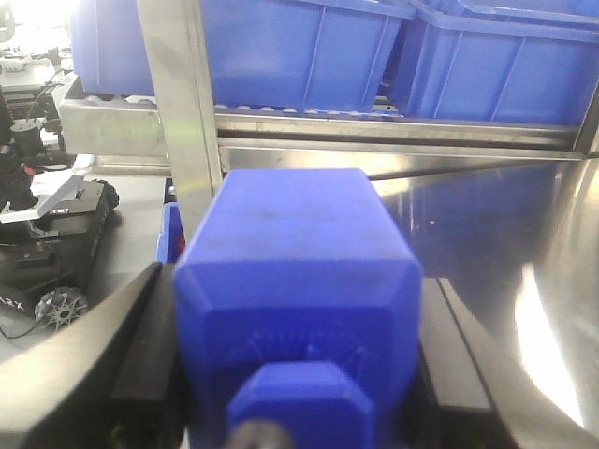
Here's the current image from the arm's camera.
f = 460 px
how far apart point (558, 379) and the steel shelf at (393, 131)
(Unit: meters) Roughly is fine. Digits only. 0.39
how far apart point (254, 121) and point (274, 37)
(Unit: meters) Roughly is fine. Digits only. 0.12
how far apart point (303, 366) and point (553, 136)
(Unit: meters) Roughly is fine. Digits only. 0.80
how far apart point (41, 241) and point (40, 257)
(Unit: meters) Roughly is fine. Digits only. 0.09
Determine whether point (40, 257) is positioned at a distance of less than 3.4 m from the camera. yes
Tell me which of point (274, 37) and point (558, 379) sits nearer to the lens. point (558, 379)
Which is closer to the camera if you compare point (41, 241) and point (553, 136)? point (553, 136)
